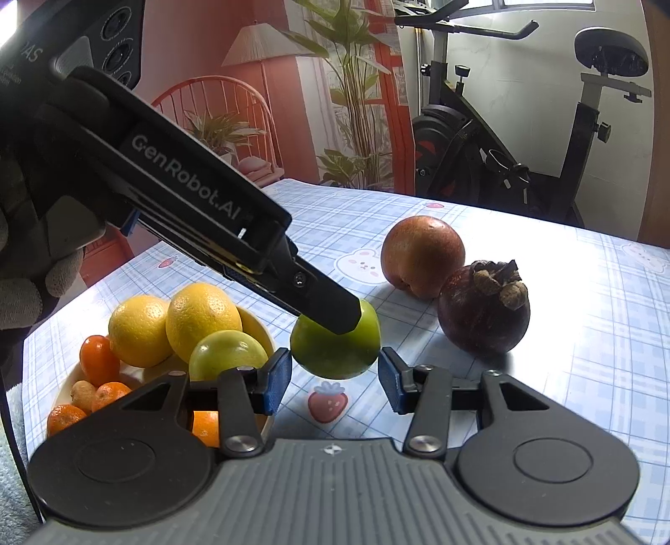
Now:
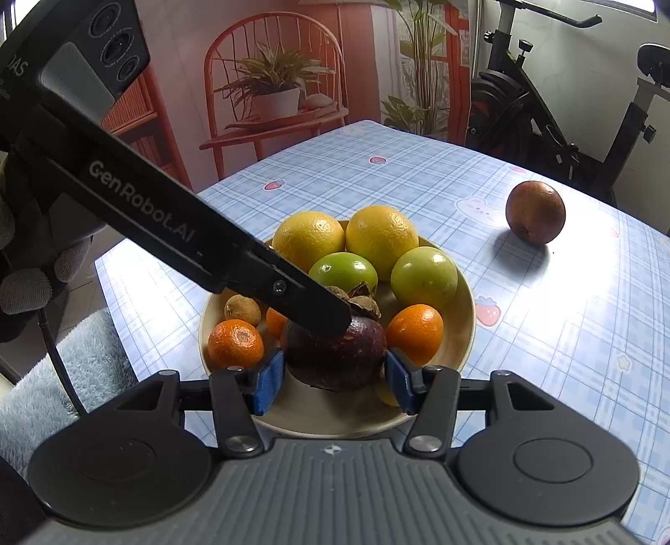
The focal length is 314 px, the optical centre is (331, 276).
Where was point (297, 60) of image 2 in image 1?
[226, 124]
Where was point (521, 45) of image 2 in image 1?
[458, 70]
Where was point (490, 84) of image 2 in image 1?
[433, 120]
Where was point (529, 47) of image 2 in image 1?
[466, 71]
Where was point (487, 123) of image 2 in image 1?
[435, 162]
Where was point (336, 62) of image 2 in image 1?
[265, 121]
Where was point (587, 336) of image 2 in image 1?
hidden
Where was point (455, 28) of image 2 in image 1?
[388, 67]
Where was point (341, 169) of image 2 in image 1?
hidden
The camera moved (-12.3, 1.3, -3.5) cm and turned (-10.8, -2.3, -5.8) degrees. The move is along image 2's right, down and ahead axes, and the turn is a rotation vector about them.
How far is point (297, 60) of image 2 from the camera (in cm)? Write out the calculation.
Match in image 1: (226, 124)
Lens distortion: too large to triangulate
Depth by eye ≈ 73.2 cm
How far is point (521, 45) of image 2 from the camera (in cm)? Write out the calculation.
Match in image 1: (458, 70)
Lens distortion: too large to triangulate
Depth by eye ≈ 69.8 cm
